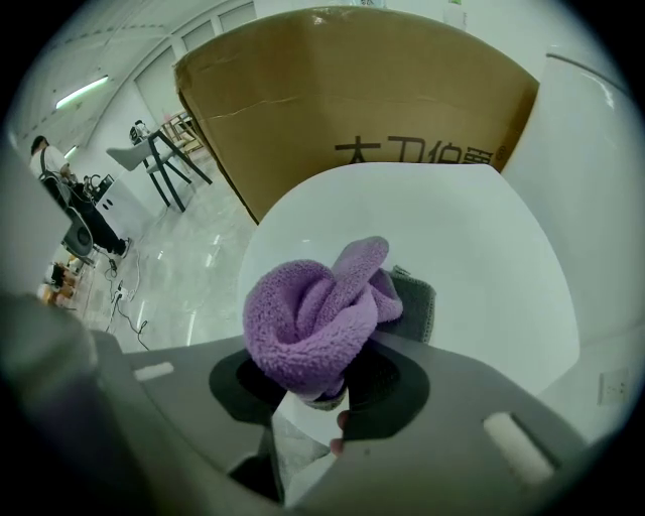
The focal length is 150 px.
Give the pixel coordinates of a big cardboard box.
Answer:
[353,101]

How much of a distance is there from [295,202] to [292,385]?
0.198 metres

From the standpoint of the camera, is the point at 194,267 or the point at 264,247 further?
the point at 194,267

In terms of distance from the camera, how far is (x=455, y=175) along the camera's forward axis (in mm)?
187

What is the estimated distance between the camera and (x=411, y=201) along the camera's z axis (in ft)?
0.582

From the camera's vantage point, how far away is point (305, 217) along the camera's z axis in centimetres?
18.9

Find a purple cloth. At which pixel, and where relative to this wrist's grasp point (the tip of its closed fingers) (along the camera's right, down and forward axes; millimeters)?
[317, 307], offset (5, -22, -26)

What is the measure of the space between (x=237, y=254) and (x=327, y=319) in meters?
0.747

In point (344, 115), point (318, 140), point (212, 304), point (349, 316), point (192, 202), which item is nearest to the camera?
point (349, 316)

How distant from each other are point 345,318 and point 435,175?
262 millimetres

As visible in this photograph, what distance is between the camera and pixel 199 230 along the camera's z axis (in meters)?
0.842

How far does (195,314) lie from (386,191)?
0.869m

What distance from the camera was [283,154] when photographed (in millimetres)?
241

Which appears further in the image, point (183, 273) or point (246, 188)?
point (183, 273)

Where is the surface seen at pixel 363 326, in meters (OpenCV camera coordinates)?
(0.020, 0.036, 0.069)

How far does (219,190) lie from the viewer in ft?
3.390

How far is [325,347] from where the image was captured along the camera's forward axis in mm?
62

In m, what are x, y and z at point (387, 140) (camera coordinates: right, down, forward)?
(0.111, -0.189, 0.213)

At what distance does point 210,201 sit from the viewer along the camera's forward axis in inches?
38.90
